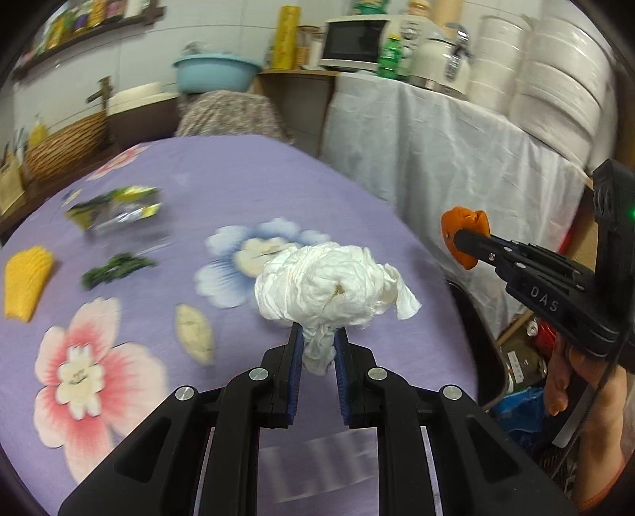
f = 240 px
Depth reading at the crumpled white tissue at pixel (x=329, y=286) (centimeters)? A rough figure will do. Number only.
11
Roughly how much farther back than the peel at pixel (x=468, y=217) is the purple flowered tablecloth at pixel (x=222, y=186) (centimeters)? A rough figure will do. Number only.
16
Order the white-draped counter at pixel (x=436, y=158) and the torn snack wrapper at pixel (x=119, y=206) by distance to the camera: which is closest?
torn snack wrapper
